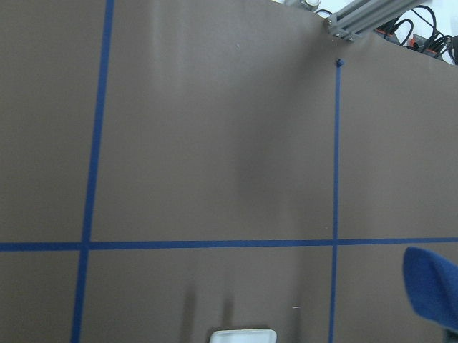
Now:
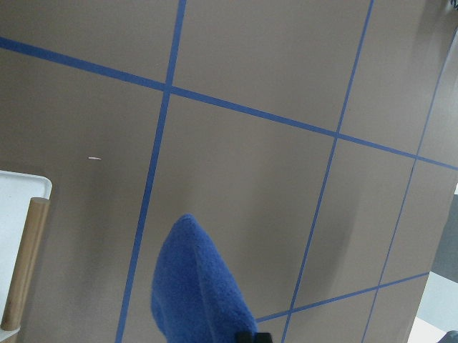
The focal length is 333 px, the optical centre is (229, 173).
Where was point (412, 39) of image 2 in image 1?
out of view
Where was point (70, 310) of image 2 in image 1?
out of view
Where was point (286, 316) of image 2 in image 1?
out of view
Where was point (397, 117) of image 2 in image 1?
out of view
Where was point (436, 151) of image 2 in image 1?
out of view
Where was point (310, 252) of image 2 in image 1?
out of view
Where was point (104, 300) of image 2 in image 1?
out of view
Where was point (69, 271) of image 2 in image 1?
out of view
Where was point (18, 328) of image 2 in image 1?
out of view
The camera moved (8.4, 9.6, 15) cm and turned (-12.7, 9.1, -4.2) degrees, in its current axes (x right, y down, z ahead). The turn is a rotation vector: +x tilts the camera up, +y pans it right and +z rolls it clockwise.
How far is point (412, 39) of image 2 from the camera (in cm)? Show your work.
Same point in image 1: out of view, so can't triangulate
Depth ≈ 79.3 cm
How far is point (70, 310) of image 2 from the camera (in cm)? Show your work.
Same point in image 1: out of view, so can't triangulate
Depth ≈ 42.9 cm
